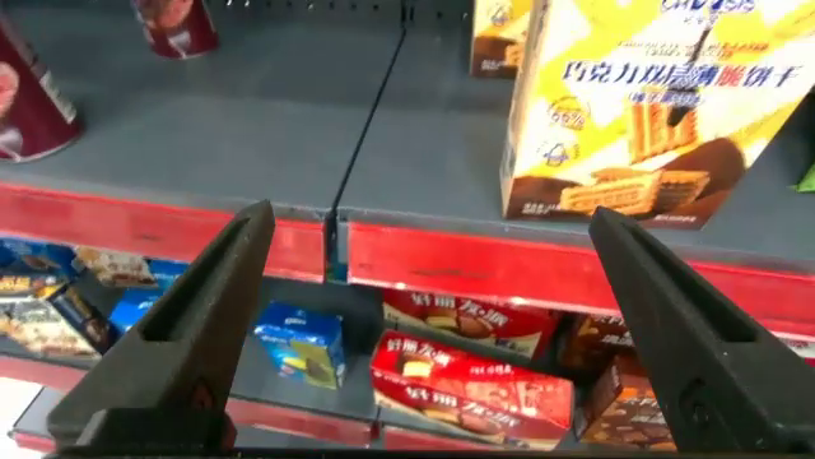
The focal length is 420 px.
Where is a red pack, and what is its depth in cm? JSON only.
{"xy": [504, 403], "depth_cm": 49.1}
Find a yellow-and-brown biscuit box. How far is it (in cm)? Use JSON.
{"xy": [664, 83], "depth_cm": 18.6}
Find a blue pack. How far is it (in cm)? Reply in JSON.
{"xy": [298, 332], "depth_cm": 53.8}
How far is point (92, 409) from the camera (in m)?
0.063
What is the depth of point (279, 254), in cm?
28.2
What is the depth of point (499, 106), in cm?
34.4
